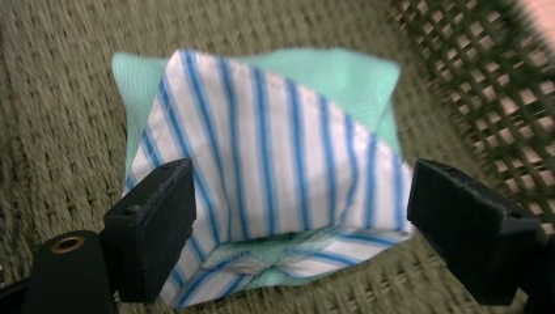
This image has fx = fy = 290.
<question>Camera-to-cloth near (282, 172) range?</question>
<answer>about 130 mm</answer>
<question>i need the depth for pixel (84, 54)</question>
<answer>about 177 mm</answer>
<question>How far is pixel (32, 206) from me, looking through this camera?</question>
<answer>about 148 mm</answer>
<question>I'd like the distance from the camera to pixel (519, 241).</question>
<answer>about 61 mm</answer>
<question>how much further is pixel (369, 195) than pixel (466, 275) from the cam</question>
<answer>about 61 mm</answer>
